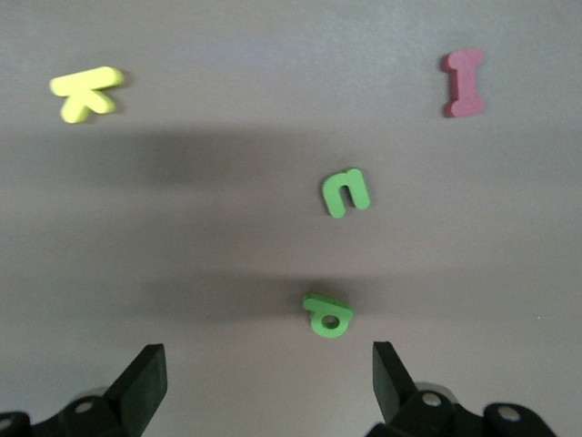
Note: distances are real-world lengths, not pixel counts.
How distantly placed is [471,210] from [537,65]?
81 mm

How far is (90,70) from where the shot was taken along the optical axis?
17.2 cm

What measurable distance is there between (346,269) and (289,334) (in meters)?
0.059

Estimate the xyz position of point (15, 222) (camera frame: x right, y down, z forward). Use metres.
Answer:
(-0.163, 0.002, 0.205)

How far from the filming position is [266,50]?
176 millimetres

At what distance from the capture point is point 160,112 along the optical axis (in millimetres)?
186

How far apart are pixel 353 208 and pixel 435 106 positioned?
7.0 centimetres

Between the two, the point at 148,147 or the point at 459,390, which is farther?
the point at 459,390

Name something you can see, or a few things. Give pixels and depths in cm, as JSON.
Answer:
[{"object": "green n-shaped letter", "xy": [333, 191], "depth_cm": 19.3}, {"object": "green d-shaped letter", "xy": [327, 314], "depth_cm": 21.8}]

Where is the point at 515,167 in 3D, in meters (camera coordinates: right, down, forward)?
(0.125, -0.029, 0.196)

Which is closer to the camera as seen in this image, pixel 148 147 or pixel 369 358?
pixel 148 147

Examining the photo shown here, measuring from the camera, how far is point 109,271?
0.709 ft

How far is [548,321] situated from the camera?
229 mm

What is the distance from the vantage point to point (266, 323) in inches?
9.00

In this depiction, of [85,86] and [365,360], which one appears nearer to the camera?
[85,86]

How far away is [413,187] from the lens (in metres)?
0.199

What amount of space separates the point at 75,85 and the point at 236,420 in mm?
238

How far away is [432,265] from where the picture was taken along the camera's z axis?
0.707 ft
